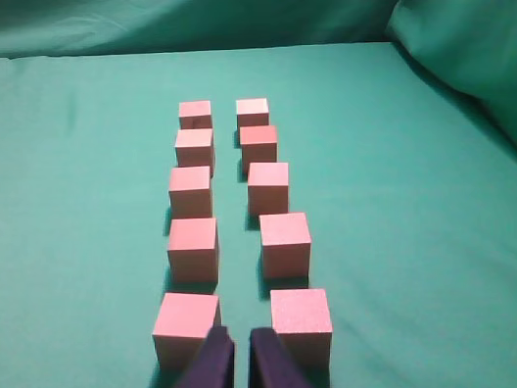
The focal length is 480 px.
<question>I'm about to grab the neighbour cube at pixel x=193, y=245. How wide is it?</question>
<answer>0.031 metres</answer>
